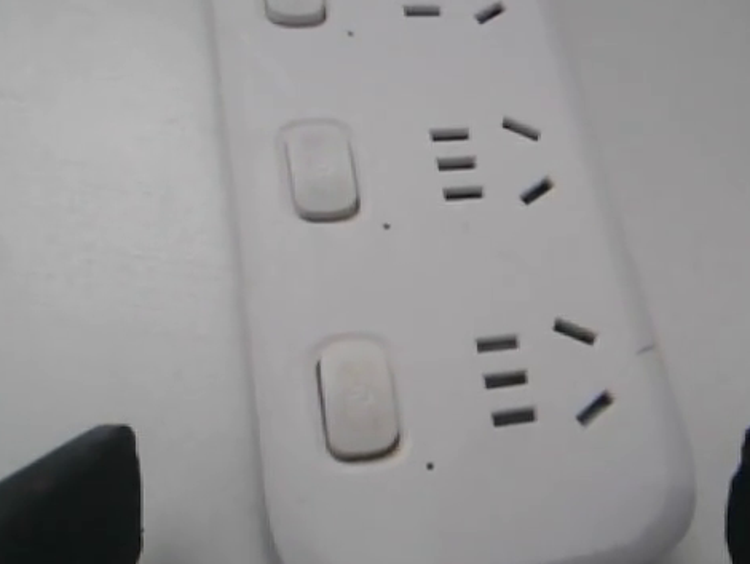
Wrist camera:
### Is the axis the gripper points along more than 3 centimeters away from the power strip?
No

### Measured perpendicular to the gripper's pointing axis, is the switch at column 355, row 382 more than 5 centimeters away?
No

